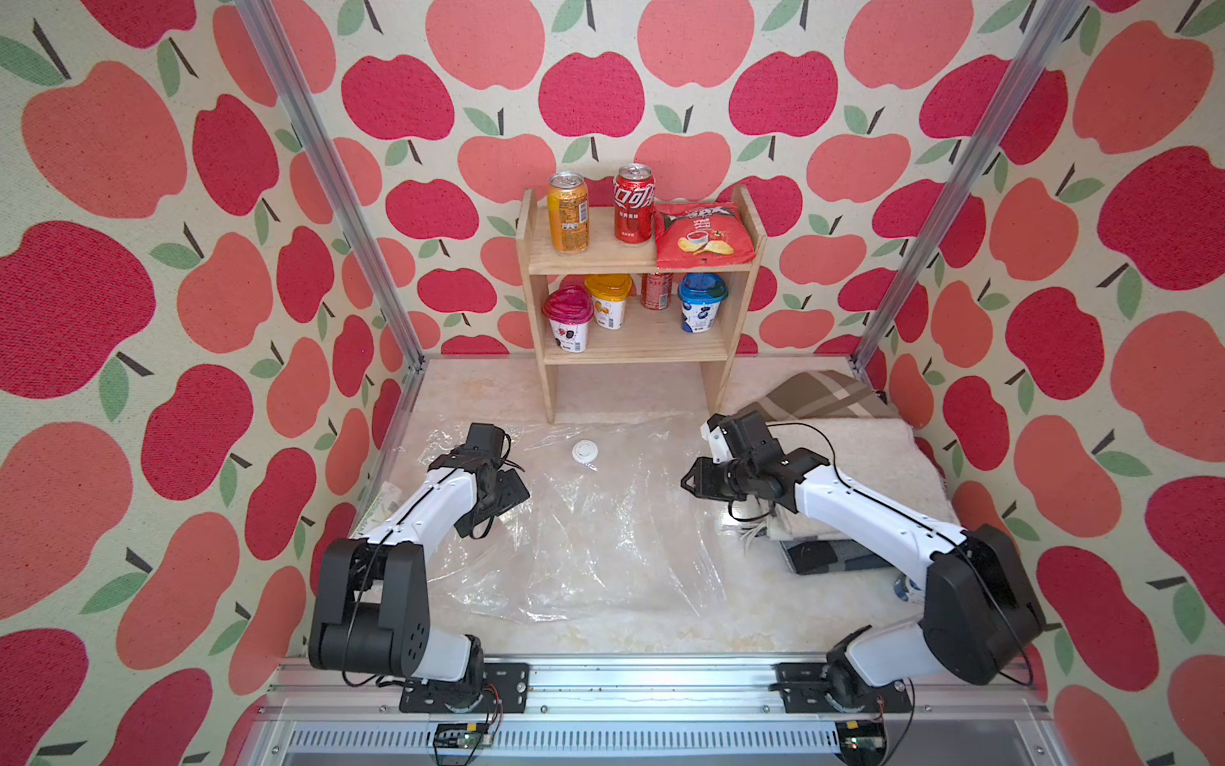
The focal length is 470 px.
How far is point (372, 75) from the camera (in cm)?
78.5
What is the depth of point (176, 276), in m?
0.578
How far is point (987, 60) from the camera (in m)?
0.768
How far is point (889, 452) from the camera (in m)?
0.908
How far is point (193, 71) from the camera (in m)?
0.605
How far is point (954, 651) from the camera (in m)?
0.452
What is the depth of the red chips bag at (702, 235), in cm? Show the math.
True size ≈ 16.0 cm
Edge pixels: (653, 235), (751, 235)
Apparent size = 751 - 653 = 98 px
Distance = focal length × true size / apparent size = 470 × 16.0 / 98 = 76.7 cm
